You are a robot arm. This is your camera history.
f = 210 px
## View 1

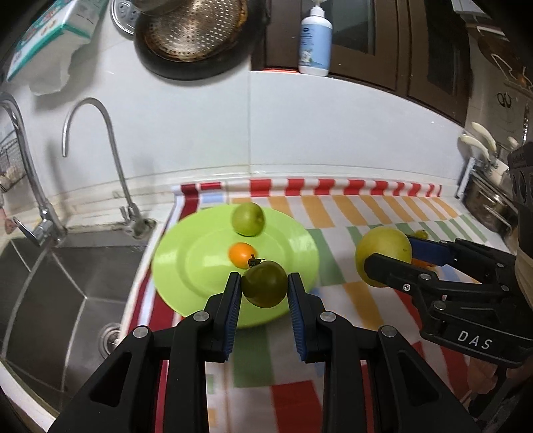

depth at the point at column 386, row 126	14.1 inches
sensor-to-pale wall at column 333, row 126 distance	14.1 inches
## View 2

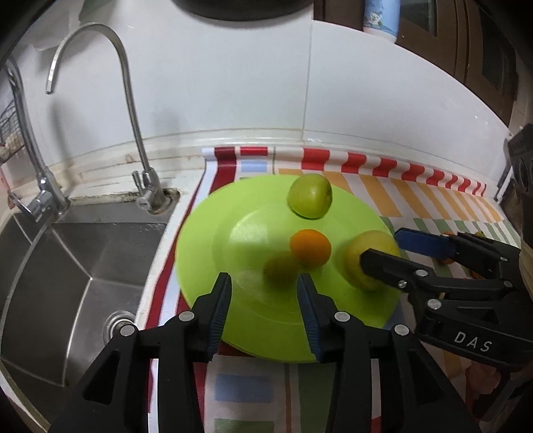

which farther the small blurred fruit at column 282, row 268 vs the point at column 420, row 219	the point at column 420, row 219
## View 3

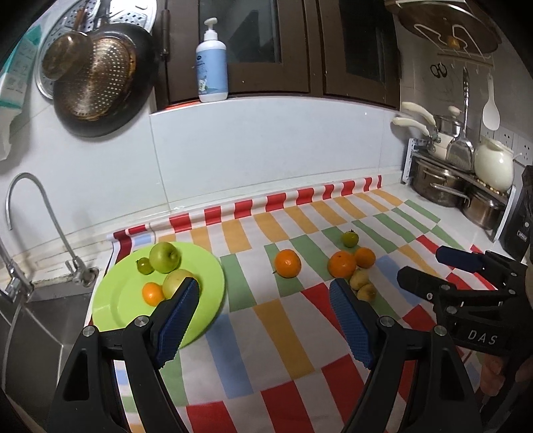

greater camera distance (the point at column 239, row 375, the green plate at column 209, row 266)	the green plate at column 209, row 266
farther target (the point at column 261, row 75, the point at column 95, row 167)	the point at column 261, row 75
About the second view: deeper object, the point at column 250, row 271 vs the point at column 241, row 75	the point at column 241, row 75
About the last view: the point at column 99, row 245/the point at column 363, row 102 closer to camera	the point at column 99, row 245
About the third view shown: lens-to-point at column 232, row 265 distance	12.7 inches
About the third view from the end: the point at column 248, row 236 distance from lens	12.1 inches
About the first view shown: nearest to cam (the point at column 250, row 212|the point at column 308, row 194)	the point at column 250, row 212
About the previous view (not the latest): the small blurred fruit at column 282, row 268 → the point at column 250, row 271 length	1.1 inches
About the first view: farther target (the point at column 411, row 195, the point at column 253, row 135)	the point at column 411, row 195
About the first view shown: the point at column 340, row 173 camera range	16.6 inches
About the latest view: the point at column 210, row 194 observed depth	16.5 inches
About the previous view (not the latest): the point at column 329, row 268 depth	7.2 inches
